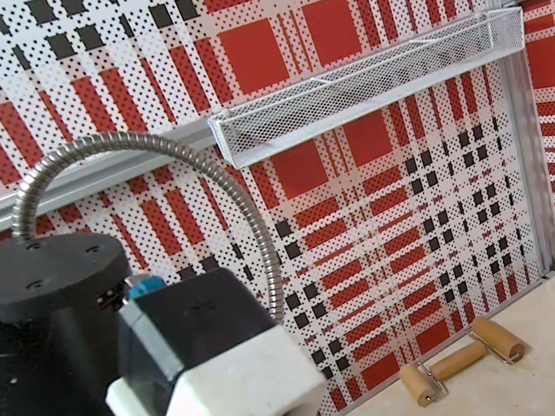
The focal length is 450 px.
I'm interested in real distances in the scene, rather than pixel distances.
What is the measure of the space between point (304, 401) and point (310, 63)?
1.946 ft

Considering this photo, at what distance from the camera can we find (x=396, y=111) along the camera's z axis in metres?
0.689

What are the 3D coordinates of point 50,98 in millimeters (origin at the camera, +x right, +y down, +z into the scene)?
(-233, -105, 603)

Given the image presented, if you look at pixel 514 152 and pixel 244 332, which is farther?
pixel 514 152

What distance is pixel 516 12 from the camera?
0.607 metres

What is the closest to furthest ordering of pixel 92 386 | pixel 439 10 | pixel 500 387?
pixel 92 386, pixel 500 387, pixel 439 10

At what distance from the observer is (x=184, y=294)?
0.401 feet

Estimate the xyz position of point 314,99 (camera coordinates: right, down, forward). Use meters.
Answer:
(0.054, -0.127, 0.608)

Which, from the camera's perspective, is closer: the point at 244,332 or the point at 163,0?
the point at 244,332

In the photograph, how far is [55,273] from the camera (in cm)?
18.6

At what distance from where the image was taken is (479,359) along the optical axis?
0.604 m

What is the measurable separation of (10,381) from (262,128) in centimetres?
43.6

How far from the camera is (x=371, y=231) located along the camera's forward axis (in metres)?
0.705

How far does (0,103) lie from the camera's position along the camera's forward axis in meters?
0.595

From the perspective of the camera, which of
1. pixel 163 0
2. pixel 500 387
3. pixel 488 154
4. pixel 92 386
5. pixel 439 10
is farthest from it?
pixel 488 154

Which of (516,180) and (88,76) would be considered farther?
(516,180)

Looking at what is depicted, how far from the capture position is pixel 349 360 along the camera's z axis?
2.374ft

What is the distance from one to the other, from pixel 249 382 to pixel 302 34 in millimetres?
601

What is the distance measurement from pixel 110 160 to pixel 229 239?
0.534ft

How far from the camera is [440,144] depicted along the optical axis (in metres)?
0.712

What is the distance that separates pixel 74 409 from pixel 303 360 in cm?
11.4

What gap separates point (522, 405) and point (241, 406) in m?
0.536

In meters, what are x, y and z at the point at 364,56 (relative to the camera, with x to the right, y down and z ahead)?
(0.131, -0.200, 0.667)
